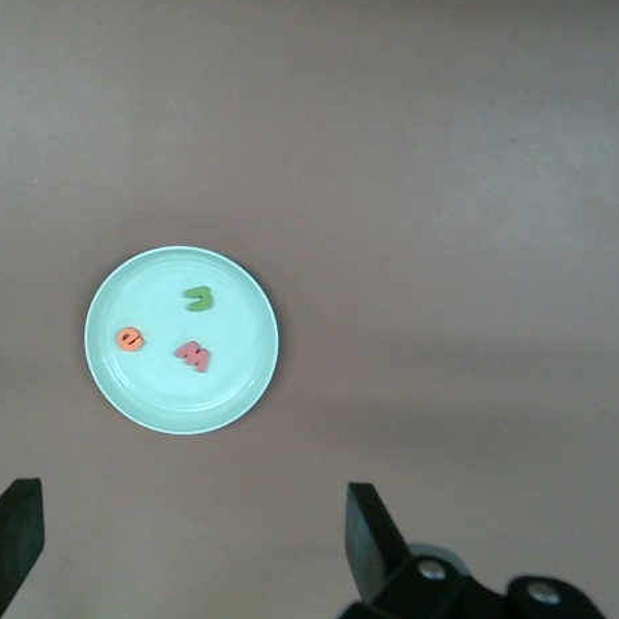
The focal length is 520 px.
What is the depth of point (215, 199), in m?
0.53
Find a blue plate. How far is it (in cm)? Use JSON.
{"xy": [183, 296], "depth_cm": 53.9}
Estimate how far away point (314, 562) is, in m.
0.60
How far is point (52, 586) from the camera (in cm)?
61.5
